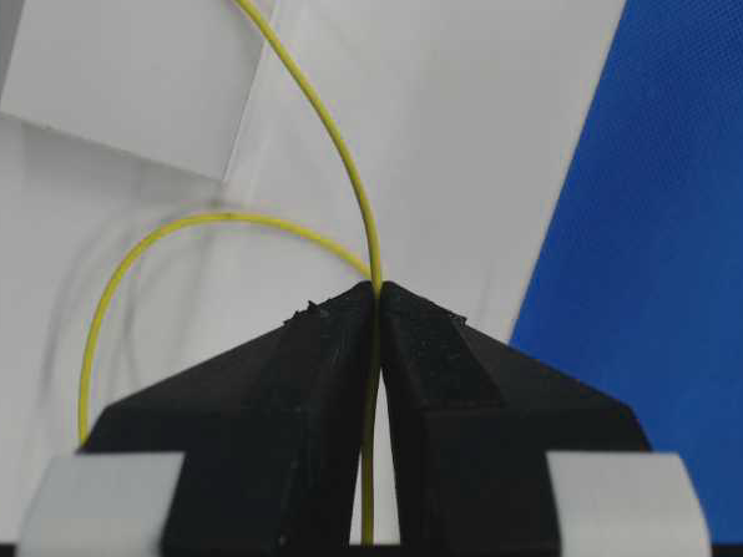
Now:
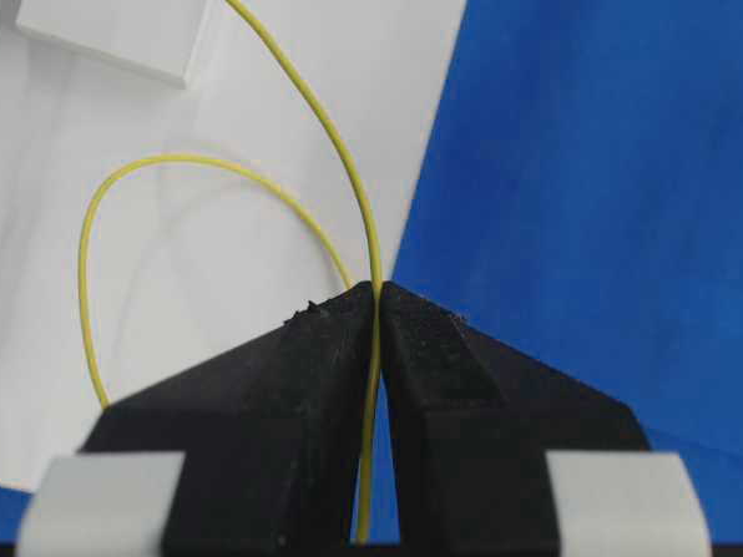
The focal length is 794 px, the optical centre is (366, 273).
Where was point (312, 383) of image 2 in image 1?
on the gripper
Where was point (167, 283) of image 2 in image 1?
hidden
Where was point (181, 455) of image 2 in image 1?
on the gripper
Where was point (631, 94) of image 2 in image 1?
out of view
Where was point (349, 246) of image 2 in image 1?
hidden
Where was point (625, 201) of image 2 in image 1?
out of view
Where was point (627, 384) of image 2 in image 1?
out of view
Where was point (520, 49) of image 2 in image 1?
[670, 82]
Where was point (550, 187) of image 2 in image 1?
[696, 270]
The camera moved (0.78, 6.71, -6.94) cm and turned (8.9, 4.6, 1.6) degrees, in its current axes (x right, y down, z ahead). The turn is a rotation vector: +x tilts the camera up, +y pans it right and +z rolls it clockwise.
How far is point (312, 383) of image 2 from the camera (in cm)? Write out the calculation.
In image 1: it moves with the camera, so can't triangulate
Estimated depth: about 8.6 cm
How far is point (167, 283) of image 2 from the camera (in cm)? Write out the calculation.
In image 1: hidden, so can't triangulate
Estimated depth: about 26.9 cm
